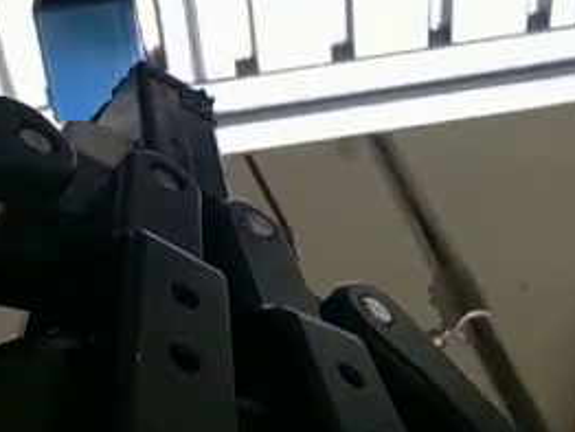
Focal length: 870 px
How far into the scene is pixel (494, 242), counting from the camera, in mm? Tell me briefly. 1501 millimetres.
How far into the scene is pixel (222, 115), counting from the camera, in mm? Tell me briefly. 374 millimetres.
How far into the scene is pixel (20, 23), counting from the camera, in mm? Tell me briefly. 329 millimetres.
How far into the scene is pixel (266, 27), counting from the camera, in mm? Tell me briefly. 349 millimetres.
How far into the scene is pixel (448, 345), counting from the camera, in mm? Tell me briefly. 593 millimetres.
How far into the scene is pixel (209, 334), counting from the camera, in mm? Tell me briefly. 88 millimetres.
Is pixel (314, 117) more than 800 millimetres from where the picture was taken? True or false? false
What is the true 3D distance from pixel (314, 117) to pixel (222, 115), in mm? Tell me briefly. About 39 millimetres apart.
